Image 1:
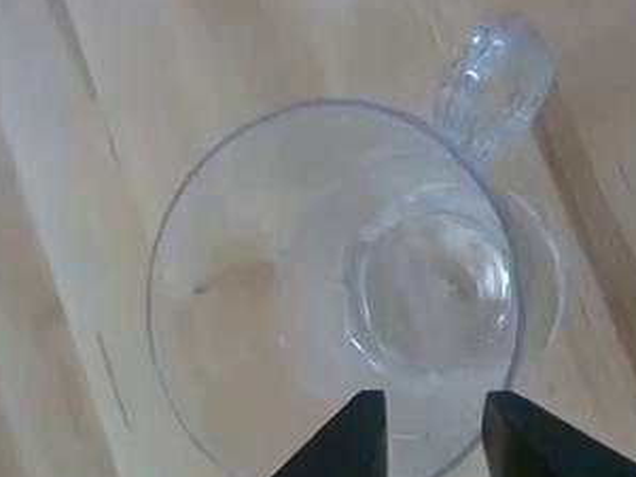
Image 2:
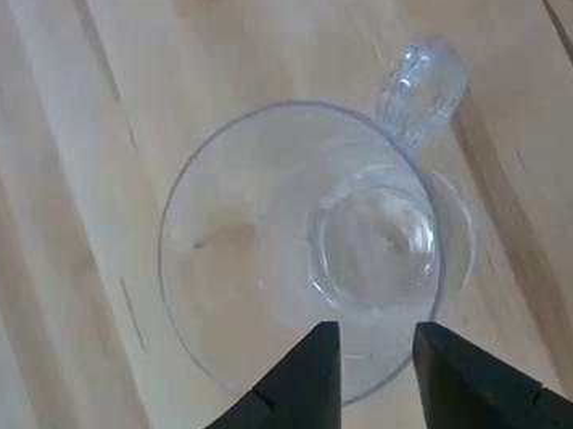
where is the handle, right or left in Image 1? right
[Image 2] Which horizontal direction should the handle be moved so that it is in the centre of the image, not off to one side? left
